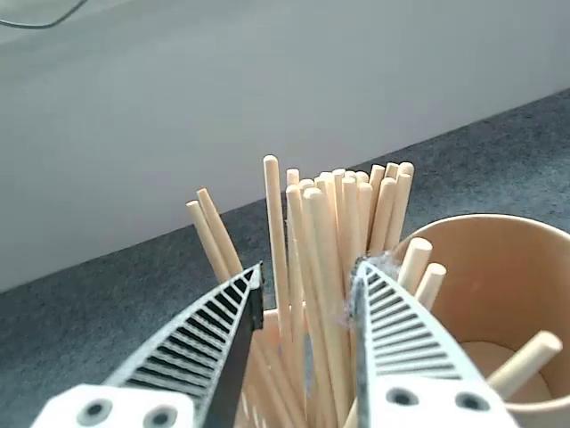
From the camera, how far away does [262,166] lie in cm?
46.3

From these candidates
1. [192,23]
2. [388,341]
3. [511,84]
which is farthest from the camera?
[511,84]

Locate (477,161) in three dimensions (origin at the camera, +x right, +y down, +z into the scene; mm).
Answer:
(213, -58, 445)

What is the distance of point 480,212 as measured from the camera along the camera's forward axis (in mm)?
392

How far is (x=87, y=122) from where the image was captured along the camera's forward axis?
39.1 centimetres

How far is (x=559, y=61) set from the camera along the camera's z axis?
0.474 m

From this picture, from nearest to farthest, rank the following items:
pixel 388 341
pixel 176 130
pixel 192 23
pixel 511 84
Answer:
1. pixel 388 341
2. pixel 192 23
3. pixel 176 130
4. pixel 511 84

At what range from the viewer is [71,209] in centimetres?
43.9

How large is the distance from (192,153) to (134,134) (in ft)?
0.202

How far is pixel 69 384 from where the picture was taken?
1.178ft

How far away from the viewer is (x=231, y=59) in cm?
38.7

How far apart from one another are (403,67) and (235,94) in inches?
7.20

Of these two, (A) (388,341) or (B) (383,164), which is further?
(B) (383,164)

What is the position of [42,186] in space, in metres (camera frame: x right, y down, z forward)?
(-0.251, -0.028, 0.418)

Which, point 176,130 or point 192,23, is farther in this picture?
point 176,130

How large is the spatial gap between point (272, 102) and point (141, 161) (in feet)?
0.500

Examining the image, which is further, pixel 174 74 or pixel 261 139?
pixel 261 139

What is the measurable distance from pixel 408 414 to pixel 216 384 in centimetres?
4.0

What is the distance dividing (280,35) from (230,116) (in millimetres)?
93

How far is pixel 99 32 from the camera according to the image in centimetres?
34.7

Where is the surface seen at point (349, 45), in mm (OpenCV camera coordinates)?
(65, -169, 404)

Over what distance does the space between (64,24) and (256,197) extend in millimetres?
253

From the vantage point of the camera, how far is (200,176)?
45.2 cm
